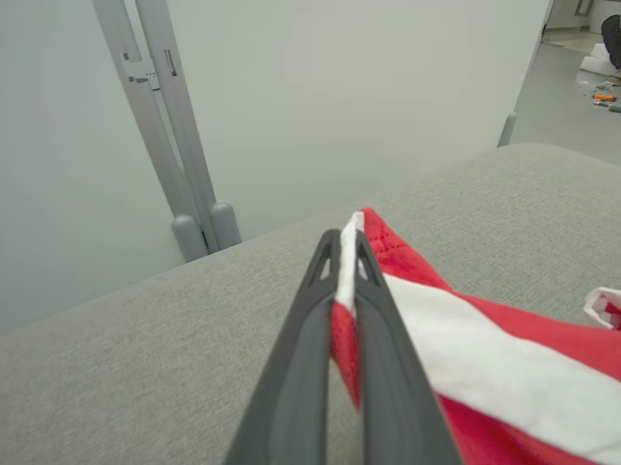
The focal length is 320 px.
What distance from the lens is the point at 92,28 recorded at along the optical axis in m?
0.382

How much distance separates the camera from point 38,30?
14.13 inches

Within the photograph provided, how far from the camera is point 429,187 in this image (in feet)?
1.308

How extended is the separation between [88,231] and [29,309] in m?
0.167

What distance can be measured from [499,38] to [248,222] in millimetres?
766

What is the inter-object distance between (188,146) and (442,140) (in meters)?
0.650

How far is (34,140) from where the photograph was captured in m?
0.416

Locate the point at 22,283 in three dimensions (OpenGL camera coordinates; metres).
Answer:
(-0.443, -0.078, -0.504)

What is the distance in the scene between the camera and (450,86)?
73.5 cm

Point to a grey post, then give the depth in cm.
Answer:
(186, 128), 50.2 cm

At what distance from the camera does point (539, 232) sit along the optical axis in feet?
1.018

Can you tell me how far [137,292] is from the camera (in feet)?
0.937

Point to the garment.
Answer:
(501, 382)

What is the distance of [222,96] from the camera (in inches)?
19.68

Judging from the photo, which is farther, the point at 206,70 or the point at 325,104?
the point at 325,104

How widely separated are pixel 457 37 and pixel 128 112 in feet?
2.224

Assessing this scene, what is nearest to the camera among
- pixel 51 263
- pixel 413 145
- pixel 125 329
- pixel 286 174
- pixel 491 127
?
pixel 125 329

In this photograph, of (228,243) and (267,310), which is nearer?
(267,310)

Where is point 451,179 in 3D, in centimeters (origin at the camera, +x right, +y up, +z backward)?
(19.0, 7.2, -41.3)
